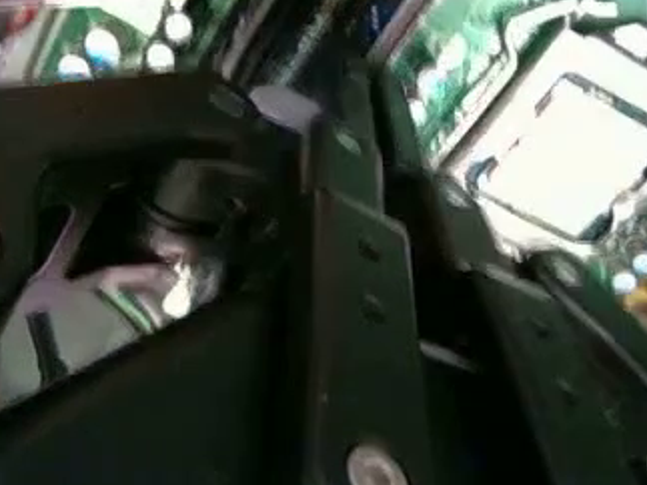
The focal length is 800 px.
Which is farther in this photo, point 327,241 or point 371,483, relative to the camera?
point 327,241

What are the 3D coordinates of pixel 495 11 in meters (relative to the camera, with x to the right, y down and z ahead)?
(0.038, -0.050, 0.170)

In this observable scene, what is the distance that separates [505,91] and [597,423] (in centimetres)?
10.9

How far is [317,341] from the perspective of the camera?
0.075 meters

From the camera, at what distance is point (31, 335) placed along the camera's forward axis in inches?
9.88

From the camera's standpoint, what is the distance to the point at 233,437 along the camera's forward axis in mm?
70

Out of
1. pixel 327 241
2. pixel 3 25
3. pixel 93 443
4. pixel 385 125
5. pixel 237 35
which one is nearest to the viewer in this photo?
pixel 93 443

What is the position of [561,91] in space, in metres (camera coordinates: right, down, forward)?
(0.053, -0.034, 0.177)

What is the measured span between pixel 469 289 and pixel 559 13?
0.093 m

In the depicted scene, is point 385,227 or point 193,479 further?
point 385,227

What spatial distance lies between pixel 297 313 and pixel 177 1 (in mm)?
90

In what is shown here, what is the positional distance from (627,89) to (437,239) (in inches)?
3.45

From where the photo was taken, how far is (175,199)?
0.353 feet

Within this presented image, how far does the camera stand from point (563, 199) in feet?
0.636

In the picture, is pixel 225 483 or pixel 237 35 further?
pixel 237 35

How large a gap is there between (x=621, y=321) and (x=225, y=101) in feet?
0.212

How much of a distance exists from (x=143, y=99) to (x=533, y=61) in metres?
0.102

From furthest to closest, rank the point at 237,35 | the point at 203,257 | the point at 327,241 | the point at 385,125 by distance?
the point at 237,35 → the point at 385,125 → the point at 203,257 → the point at 327,241

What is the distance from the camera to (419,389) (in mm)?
77

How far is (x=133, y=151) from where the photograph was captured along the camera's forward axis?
96mm

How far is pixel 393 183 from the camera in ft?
0.424

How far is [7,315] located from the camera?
73 mm

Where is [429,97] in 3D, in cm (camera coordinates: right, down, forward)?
(2.5, -3.4, 18.3)
